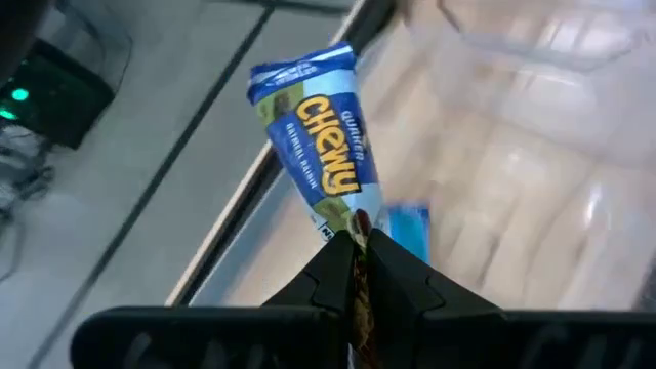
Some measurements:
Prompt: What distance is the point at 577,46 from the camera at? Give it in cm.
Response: Maybe 19.6 cm.

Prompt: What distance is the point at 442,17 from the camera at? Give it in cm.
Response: Maybe 24.5 cm.

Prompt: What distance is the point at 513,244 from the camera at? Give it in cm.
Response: Maybe 17.6 cm.

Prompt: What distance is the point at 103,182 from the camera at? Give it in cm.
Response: Maybe 183.8 cm.

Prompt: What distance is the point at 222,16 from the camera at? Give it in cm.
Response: Maybe 183.6 cm.

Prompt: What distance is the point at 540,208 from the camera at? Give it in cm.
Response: Maybe 17.6 cm.

